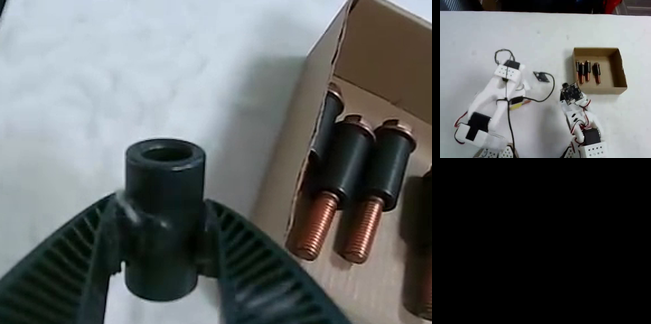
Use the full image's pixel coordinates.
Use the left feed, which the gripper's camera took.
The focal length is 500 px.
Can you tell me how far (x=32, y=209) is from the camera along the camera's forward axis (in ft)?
0.599

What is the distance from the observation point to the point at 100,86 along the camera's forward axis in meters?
0.216

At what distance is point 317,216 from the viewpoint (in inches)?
8.09

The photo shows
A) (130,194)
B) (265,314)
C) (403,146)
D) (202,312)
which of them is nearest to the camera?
(265,314)

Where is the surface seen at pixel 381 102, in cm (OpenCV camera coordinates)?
(8.3, -3.0, 25.7)

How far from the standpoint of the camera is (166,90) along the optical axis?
0.226 metres

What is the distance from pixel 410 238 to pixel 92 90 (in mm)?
152

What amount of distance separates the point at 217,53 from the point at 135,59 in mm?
42

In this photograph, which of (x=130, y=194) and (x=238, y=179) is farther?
(x=238, y=179)

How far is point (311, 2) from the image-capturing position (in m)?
0.285

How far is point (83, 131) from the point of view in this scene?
204 millimetres

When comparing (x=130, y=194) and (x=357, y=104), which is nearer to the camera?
(x=130, y=194)

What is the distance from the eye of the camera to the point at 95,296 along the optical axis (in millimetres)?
103

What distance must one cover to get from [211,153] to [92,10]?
9.1 centimetres

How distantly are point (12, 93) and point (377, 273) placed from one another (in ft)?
0.546

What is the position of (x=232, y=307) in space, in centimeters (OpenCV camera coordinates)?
(0.3, 2.7, 9.4)

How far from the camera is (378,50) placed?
23.8cm
